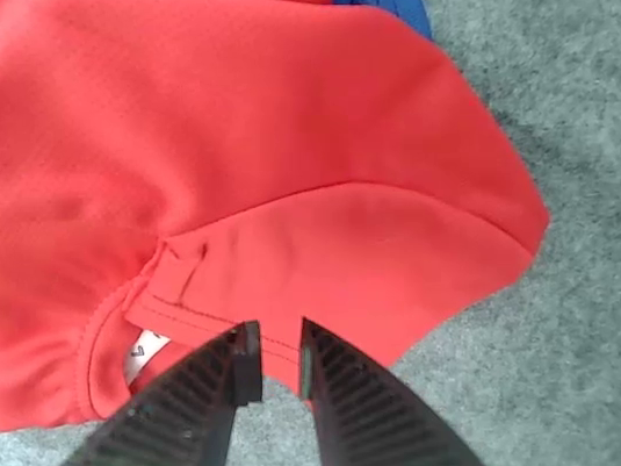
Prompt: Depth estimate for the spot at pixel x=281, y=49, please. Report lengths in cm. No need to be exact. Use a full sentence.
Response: The range from the camera to the spot at pixel x=281, y=49 is 12 centimetres.

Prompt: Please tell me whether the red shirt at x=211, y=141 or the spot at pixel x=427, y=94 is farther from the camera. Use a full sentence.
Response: Of the pair the red shirt at x=211, y=141 and the spot at pixel x=427, y=94, the one farther out is the spot at pixel x=427, y=94.

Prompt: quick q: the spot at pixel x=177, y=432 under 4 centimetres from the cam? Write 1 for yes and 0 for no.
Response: 0

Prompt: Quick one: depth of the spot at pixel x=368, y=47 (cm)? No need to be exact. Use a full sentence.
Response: The spot at pixel x=368, y=47 has a depth from the camera of 13 centimetres.

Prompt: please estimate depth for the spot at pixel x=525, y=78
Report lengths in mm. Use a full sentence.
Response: The distance between the lens and the spot at pixel x=525, y=78 is 183 millimetres.

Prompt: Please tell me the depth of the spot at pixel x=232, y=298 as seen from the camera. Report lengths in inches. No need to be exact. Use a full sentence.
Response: The spot at pixel x=232, y=298 is at a depth of 6 inches.

